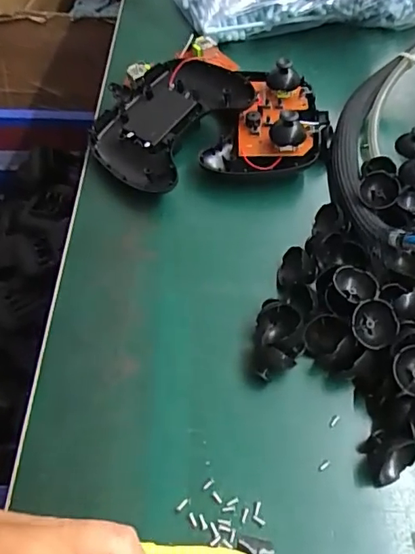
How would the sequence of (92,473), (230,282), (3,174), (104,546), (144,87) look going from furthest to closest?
1. (3,174)
2. (144,87)
3. (230,282)
4. (92,473)
5. (104,546)

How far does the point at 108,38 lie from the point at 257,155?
0.727 m

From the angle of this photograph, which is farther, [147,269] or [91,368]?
[147,269]

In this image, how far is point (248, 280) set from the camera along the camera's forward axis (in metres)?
0.333

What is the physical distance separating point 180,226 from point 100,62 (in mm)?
763

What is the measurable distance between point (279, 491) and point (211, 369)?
0.073 metres

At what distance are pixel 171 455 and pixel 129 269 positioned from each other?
0.120 m

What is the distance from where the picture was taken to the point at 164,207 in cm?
37.0

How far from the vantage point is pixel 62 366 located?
298 mm

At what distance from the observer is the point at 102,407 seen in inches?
11.23

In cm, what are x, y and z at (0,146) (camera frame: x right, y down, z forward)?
(-39.7, -25.1, 96.5)

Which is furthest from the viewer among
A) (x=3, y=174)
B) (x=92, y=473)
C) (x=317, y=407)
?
(x=3, y=174)

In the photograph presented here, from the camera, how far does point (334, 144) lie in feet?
1.329

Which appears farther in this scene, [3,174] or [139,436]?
[3,174]

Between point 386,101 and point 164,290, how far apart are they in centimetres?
26.3

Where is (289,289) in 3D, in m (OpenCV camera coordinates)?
(0.051, 0.007, 0.317)

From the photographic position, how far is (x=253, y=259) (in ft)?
1.125

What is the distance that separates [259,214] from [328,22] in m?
0.253

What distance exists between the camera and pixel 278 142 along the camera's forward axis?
0.365 m

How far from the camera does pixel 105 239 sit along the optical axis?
1.166 feet

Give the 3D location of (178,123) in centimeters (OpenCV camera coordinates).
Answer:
(-2.3, -11.9, 38.5)

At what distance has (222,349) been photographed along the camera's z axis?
1.006ft

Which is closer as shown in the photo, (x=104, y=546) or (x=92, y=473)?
(x=104, y=546)
